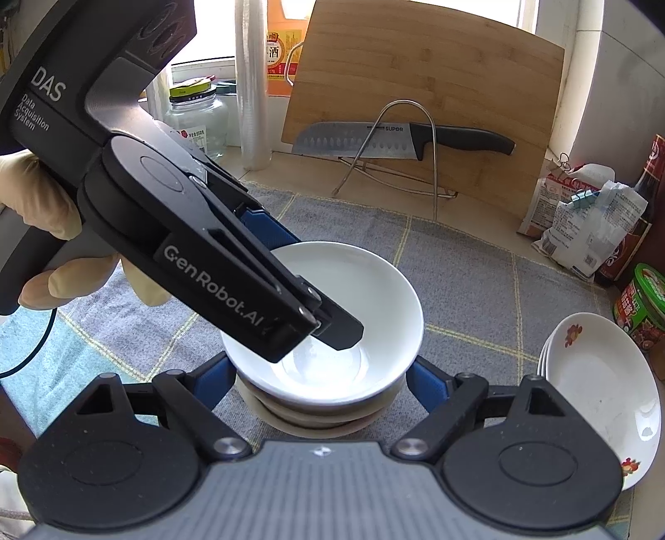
> Please determine how far apart the surface at [220, 118] and the surface at [479, 388] are. Use a full sentence.
The surface at [479, 388] lies at a distance from the surface at [220, 118] of about 53.4 centimeters.
> depth of the surface at [417, 238]
Use a full sentence.
From where the picture was taken, the surface at [417, 238] is about 36.1 centimeters away.
> Is the distance from the camera to the surface at [567, 310] smaller than the distance from the camera to the surface at [479, 388]? Answer yes or no.
No.
> Not the pixel distance, the real one: how far is the surface at [191, 69] from the surface at [357, 90]? Use a full sentence.
The Euclidean distance from the surface at [191, 69] to the surface at [357, 90] measures 48.3 centimeters.
> How far off is the surface at [357, 90] from whoever took this picture? Use a full sentence.
From where the picture was taken, the surface at [357, 90] is about 35.1 centimeters away.
> how much deeper in the frame is the surface at [220, 118] than the surface at [109, 89]
Use a full sentence.
Relative to the surface at [109, 89], the surface at [220, 118] is further back by 37.9 centimeters.
> Could you work out the distance between the surface at [567, 310] and the surface at [417, 238]? Use a full sentence.
Taking depth into account, the surface at [567, 310] and the surface at [417, 238] are 21.6 centimeters apart.
> So how far away from us is the surface at [191, 69] in this picture? Use a full sentence.
The surface at [191, 69] lies at roughly 55.6 centimeters from the camera.
